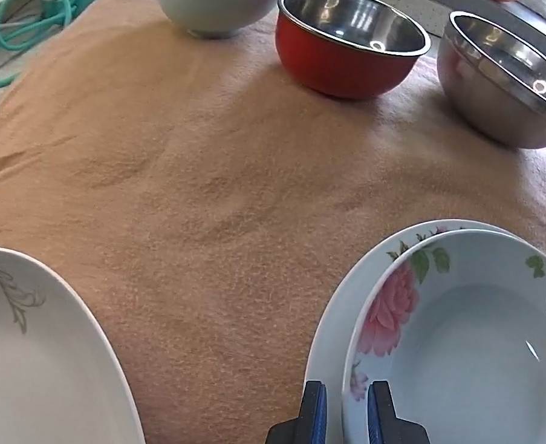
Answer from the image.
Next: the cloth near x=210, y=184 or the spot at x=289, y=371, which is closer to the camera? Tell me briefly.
The spot at x=289, y=371, it seems.

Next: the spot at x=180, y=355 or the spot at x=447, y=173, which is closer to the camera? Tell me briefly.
The spot at x=180, y=355, it seems.

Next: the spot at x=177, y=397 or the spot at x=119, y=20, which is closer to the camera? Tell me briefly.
The spot at x=177, y=397, it seems.

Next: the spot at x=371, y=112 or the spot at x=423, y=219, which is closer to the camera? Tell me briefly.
The spot at x=423, y=219, it seems.

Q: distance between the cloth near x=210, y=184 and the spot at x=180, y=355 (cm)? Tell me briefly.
Approximately 9.4 centimetres.

